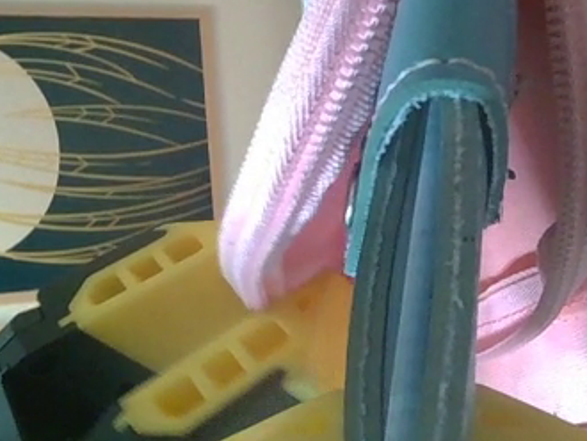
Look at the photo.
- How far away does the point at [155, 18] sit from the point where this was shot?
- The depth is 851 mm.
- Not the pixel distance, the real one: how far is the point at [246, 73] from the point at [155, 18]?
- Around 124 mm, point to point.
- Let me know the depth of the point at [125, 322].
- Its depth is about 191 mm.
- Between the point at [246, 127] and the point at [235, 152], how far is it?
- It comes to 33 mm.
